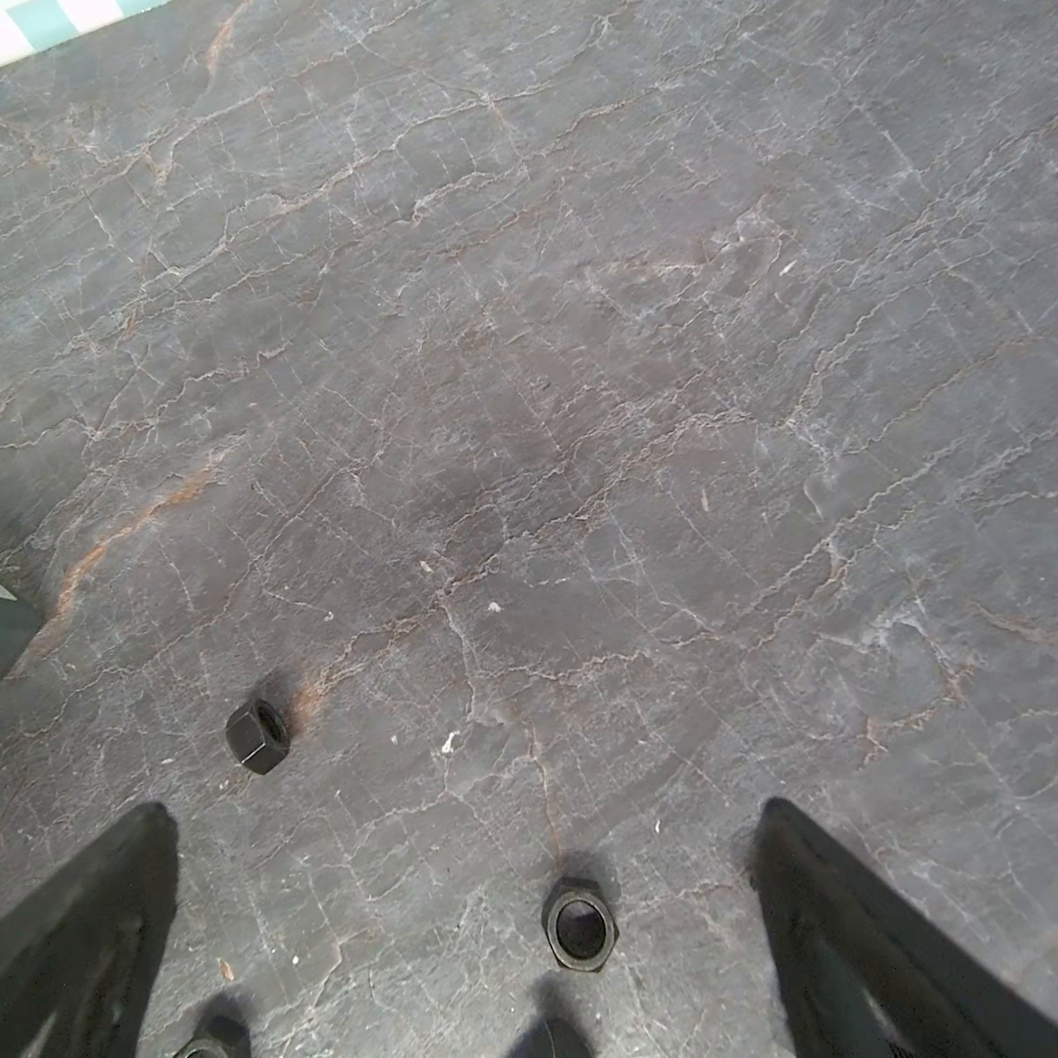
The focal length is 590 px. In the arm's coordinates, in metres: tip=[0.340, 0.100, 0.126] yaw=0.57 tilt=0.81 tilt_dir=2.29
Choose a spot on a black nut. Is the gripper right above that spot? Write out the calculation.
Black nut: at (259, 743)
Where the gripper would land: (511, 779)
Gap right in the image ≈ -0.081 m
Gap up in the image ≈ 0.012 m
Image right, in the arm's axes = (cos(yaw), sin(yaw)) = (cos(0.57), sin(0.57)) = (0.842, 0.540)
Image up, in the arm's axes = (-sin(yaw), cos(yaw)) = (-0.540, 0.842)
Move = gap right * image right + gap up * image up = -0.081 * (0.842, 0.540) + 0.012 * (-0.540, 0.842) = (-0.075, -0.034) m
Target = tip + move = (0.340, 0.100) + (-0.075, -0.034) = (0.265, 0.066) m
Length of the move = sqrt((-0.075)^2 + (-0.034)^2) = 0.082 m
Lined up (within 0.02 m)? 0.082 >= 0.02, so no
